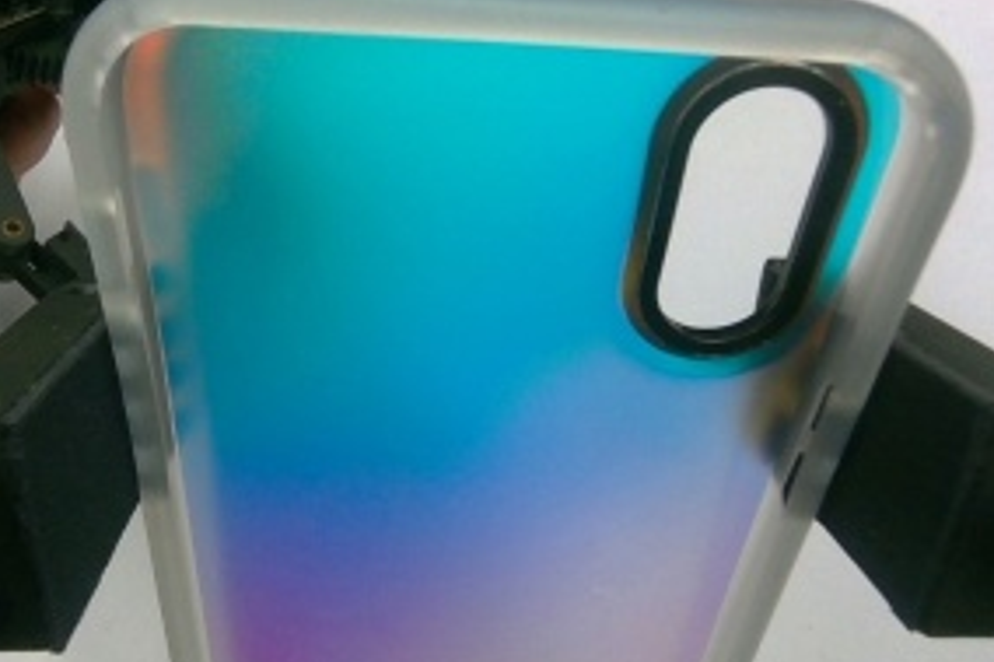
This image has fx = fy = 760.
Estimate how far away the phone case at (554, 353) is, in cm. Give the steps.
Actual size ≈ 7.2 cm
Edge pixels: (117, 353), (883, 353)
Apparent size = 883 - 117 = 766 px
Depth = focal length × actual size / apparent size = 760 × 7.2 / 766 = 7.1 cm
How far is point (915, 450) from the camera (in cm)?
7.0
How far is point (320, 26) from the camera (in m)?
0.055
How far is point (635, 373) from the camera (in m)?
0.071
